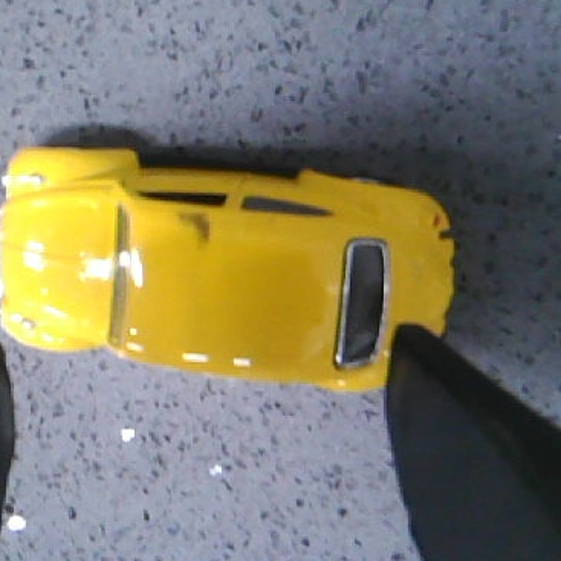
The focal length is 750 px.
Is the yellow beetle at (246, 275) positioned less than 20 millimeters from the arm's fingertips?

no

